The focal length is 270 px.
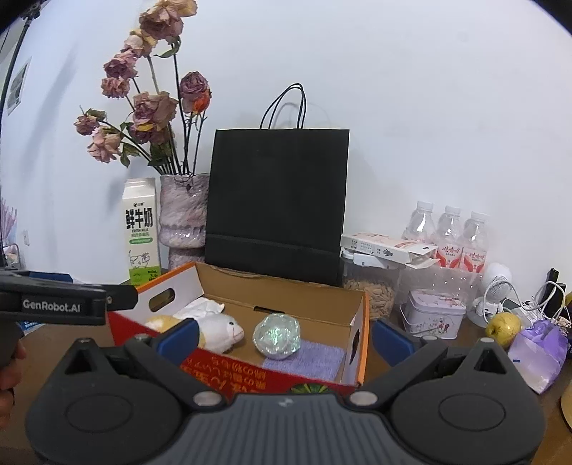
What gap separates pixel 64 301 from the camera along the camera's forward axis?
0.117 m

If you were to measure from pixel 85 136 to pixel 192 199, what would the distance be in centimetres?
62.4

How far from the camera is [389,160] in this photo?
475 millimetres

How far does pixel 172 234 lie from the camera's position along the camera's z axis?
0.490 m

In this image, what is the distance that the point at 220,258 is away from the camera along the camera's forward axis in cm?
49.2

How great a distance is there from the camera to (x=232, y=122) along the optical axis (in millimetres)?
532

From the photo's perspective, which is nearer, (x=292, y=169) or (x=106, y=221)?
(x=292, y=169)

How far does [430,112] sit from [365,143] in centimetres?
16.2

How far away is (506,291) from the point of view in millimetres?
402

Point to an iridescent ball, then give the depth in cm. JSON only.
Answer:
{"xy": [277, 334], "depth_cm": 31.0}

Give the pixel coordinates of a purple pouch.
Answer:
[540, 352]

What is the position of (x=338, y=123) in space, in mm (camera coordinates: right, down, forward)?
(104, -271, 480)

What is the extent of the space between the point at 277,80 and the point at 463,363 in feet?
1.950

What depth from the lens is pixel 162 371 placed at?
6.5cm

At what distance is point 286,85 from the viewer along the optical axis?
1.579ft

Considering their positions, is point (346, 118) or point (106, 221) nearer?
point (346, 118)

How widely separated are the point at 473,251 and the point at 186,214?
0.565 m

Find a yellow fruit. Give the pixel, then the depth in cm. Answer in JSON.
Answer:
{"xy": [504, 327], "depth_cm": 32.4}

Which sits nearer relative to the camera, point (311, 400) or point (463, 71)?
point (311, 400)

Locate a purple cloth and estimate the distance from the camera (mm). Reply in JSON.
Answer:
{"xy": [315, 360], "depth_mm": 337}

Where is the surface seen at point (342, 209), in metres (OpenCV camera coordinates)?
(0.087, -0.076, 0.405)
